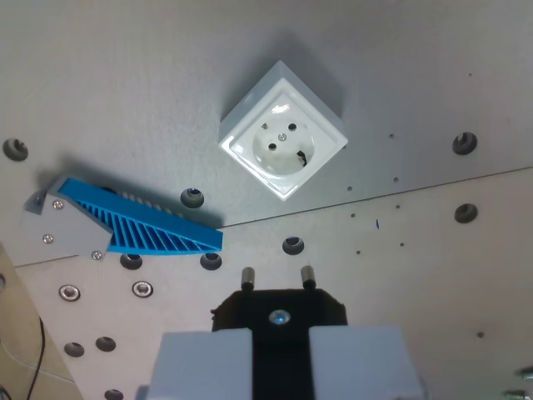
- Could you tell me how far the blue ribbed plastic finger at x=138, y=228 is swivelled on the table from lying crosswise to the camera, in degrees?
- approx. 23°
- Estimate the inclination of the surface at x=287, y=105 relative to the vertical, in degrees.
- approx. 86°
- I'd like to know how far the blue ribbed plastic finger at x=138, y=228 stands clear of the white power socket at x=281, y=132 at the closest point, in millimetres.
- approx. 66 mm
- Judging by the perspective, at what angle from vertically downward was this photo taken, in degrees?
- approx. 27°
